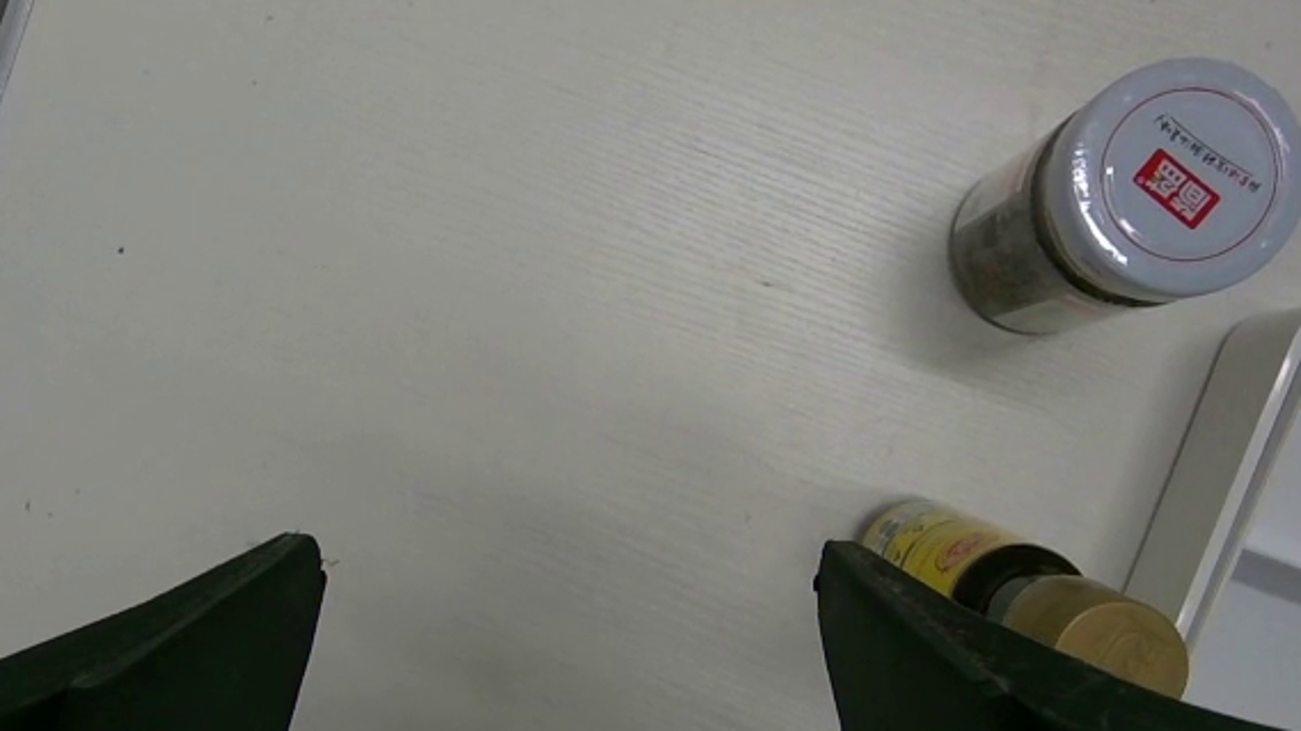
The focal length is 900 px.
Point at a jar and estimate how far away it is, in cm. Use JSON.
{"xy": [1167, 191], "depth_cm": 22.9}
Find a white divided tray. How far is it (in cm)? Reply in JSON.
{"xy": [1263, 661], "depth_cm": 31.5}
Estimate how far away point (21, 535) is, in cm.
35.3
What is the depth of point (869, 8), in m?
0.324
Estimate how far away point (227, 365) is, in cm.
34.5
